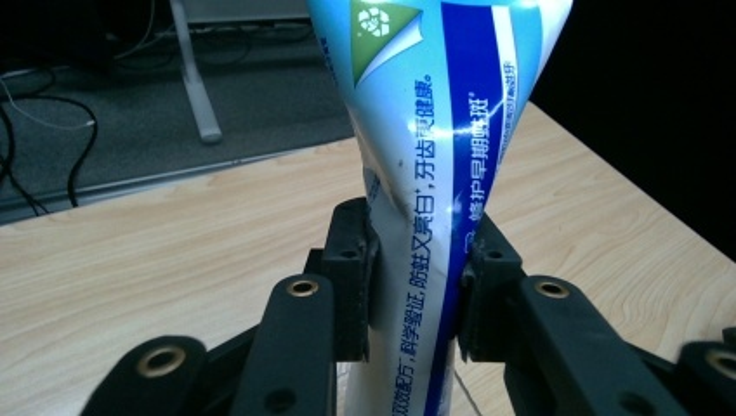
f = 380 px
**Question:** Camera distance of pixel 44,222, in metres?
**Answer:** About 0.32 m.

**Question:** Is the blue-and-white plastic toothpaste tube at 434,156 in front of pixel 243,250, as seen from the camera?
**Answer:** Yes.

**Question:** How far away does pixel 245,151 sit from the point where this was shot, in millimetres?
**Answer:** About 1319 mm.

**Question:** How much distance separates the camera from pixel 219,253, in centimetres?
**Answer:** About 33 cm.

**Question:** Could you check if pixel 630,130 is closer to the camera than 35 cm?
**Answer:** No.

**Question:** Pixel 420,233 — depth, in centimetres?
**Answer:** About 7 cm.

